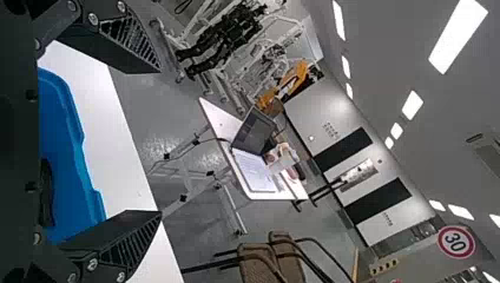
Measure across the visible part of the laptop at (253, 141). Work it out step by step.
Actual size ≈ 40.3 cm
Endpoints: (252, 107), (255, 191)
Size in pixels = √((255 - 252)² + (191 - 107)²) = 84 px
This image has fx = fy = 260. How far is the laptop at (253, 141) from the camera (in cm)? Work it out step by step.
Distance = focal length × actual size / size in pixels = 260 × 40.3 / 84 = 124.7 cm
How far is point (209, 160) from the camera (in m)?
2.76
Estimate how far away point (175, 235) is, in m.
1.62
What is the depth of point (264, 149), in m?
1.60
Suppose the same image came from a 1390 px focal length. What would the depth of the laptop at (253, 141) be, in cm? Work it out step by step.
Distance = focal length × actual size / size in pixels = 1390 × 40.3 / 84 = 666.9 cm
